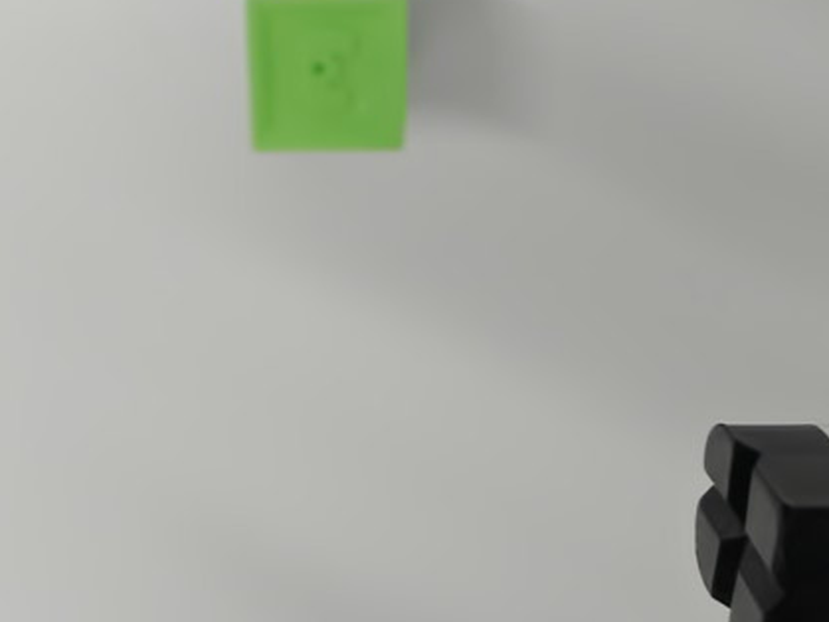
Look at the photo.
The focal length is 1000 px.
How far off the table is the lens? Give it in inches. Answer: 17.7 inches
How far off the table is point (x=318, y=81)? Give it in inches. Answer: 4.1 inches
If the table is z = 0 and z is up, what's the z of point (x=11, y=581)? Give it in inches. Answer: 0.0 inches
